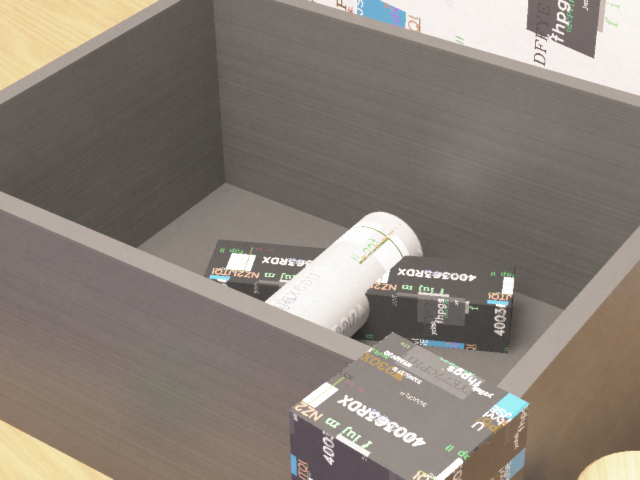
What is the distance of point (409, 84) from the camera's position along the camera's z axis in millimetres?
936

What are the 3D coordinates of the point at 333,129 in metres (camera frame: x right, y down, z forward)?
(0.009, -0.078, 0.997)

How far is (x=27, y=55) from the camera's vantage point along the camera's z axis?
4.187 ft

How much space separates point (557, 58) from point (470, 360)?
0.43 meters

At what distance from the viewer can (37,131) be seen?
0.89 meters

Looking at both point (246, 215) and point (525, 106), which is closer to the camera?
point (525, 106)

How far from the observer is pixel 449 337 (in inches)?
36.12

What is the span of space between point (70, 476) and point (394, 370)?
327 mm

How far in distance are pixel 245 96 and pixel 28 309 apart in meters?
0.30

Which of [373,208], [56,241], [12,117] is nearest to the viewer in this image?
[56,241]

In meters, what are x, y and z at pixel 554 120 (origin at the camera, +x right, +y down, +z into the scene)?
(0.146, -0.074, 0.882)

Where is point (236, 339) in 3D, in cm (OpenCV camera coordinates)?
(-4.1, 4.9, 70.0)

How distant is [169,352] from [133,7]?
0.68 meters

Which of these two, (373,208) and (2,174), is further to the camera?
(373,208)

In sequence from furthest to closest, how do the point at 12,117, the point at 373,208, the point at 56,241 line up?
the point at 373,208
the point at 12,117
the point at 56,241

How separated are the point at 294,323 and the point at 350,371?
0.11 metres

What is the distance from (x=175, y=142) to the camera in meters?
1.02

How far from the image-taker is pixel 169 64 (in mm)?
985

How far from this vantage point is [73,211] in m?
0.95

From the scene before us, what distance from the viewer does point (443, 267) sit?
93.0 centimetres

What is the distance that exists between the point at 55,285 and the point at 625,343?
1.003 ft

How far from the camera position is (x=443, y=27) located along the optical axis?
4.441 feet

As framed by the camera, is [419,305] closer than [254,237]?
Yes
